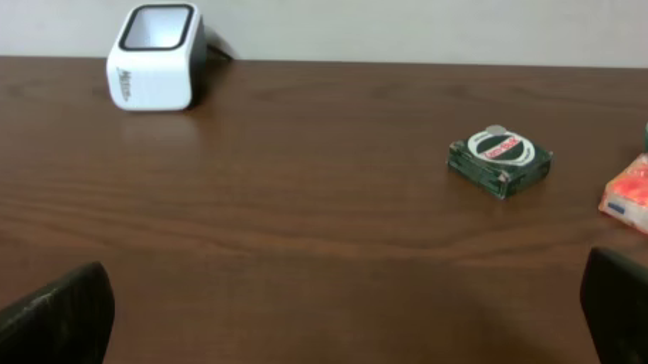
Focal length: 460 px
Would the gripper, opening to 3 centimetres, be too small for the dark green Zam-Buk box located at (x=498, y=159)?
yes
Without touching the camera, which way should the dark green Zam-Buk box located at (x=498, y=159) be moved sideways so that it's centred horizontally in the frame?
left
